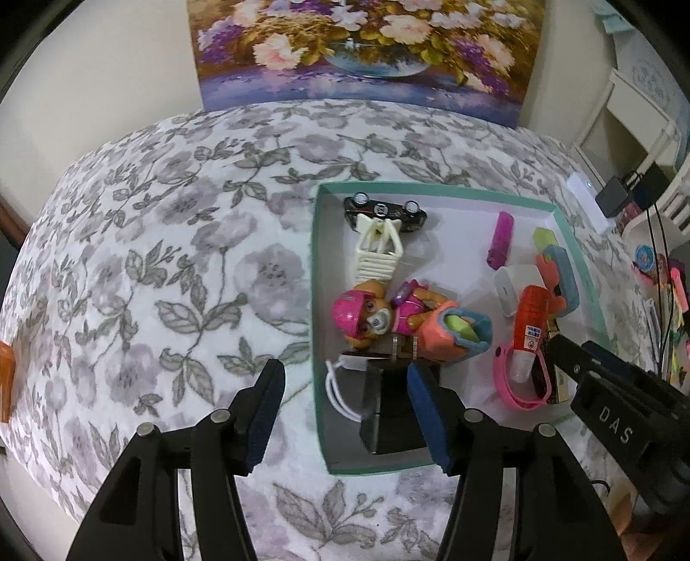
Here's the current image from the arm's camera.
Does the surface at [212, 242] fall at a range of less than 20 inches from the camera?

Yes.

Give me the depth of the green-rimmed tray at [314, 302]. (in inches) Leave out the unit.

7.4

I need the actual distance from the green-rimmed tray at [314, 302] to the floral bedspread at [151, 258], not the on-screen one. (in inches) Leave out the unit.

7.7

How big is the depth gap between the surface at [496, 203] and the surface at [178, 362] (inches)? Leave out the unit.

2.8

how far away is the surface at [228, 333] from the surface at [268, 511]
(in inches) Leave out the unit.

5.8

